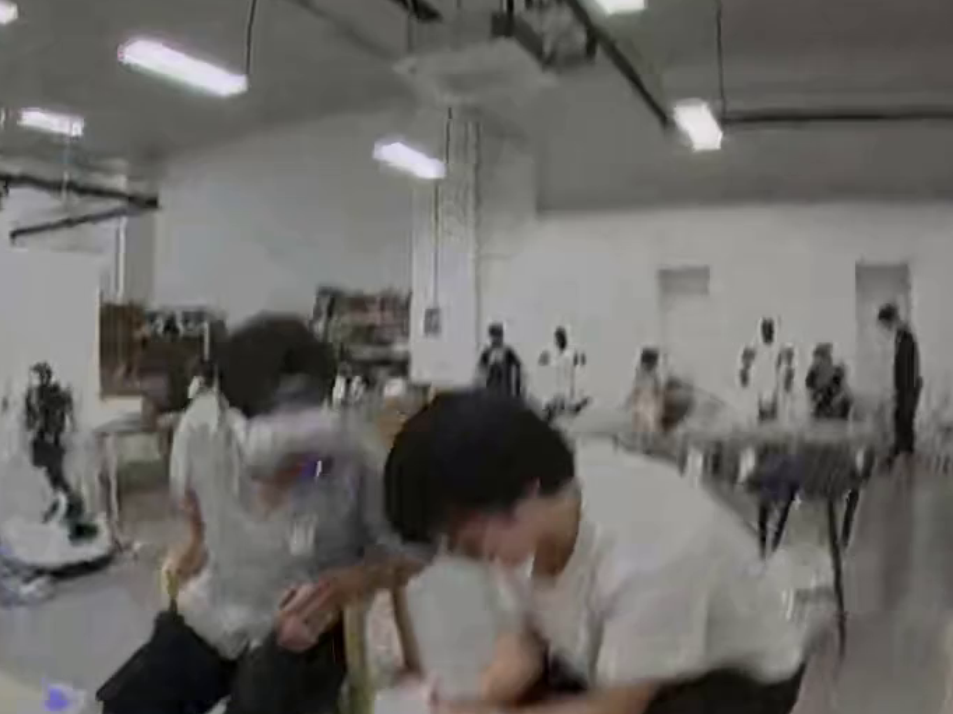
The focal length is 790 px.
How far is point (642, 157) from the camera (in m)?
8.625
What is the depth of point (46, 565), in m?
3.649
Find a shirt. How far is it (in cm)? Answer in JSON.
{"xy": [658, 600], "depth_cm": 105.5}
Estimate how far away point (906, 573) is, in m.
3.997
